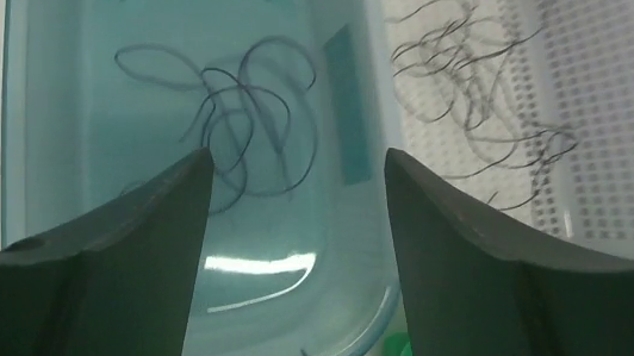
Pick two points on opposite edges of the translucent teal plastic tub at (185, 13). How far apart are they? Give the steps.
Real size ~ 24.9 cm
Edges: (4, 128), (381, 128)
Size in pixels = 381 - 4 = 377 px
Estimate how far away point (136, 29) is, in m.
0.400
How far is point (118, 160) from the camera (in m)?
0.372
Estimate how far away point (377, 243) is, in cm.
33.5
